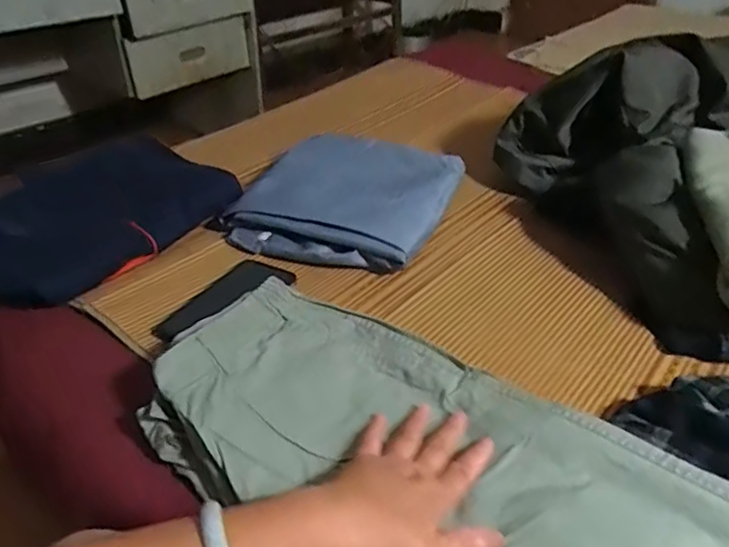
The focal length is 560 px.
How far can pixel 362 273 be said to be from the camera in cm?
68.1

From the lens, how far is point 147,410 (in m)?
0.48

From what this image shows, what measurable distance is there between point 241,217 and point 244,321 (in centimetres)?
21.1

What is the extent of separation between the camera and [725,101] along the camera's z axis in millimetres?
701

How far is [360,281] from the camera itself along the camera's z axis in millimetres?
672

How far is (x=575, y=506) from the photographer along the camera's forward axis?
0.42 m

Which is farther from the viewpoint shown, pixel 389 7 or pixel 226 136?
pixel 389 7

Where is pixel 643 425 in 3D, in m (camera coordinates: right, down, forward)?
(0.230, 0.125, 0.464)

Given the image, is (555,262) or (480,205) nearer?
(555,262)

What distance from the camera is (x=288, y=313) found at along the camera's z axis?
0.58 m

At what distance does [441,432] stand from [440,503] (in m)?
0.08

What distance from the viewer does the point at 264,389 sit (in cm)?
50.7

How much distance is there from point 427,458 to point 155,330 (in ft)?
1.05

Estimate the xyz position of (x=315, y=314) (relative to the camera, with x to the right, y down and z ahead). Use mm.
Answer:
(-51, 43, 587)

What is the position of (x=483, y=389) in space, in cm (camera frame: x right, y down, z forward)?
(11.0, 10.8, 52.4)

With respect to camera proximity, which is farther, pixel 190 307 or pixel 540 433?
pixel 190 307

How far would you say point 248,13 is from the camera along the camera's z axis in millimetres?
1412

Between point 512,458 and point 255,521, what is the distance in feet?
0.72

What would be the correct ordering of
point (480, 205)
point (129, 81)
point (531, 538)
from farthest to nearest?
point (129, 81) > point (480, 205) > point (531, 538)

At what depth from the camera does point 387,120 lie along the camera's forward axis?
3.488 feet

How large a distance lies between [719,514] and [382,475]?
0.24m

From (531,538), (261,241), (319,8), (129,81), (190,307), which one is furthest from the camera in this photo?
(319,8)

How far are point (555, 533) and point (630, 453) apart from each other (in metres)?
0.10
